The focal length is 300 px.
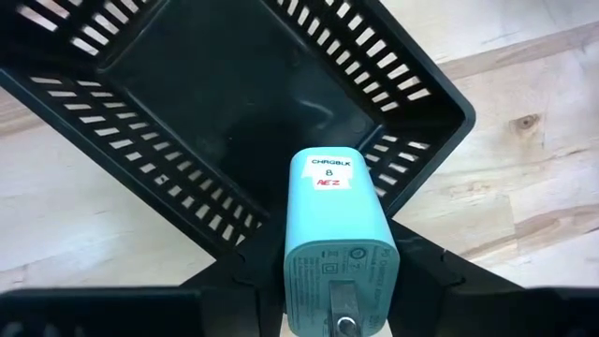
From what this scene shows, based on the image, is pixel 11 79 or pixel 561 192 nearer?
pixel 11 79

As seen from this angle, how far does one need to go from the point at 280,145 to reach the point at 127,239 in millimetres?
102

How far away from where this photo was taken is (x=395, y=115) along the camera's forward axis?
0.163m

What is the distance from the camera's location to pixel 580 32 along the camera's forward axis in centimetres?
19.1

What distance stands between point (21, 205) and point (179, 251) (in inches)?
3.41

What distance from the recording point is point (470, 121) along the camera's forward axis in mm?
125

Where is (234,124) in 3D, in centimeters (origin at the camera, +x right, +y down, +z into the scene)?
(-3.8, -2.6, 16.9)

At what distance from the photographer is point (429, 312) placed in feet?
0.213

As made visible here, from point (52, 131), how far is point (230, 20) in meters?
0.113

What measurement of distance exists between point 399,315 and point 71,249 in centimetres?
17.8

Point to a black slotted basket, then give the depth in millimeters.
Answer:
(226, 103), 167 millimeters

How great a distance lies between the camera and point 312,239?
73mm

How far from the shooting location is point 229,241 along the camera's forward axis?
12.9 centimetres

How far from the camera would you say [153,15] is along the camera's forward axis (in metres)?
0.156

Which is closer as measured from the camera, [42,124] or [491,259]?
[42,124]

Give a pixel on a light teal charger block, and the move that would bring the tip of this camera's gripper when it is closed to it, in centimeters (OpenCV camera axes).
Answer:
[338,233], offset (-0.1, -0.4, -3.6)

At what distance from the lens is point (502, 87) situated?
7.41 inches

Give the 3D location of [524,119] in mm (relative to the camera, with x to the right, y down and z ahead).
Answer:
(143, -33, 192)

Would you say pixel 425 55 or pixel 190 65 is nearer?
pixel 425 55
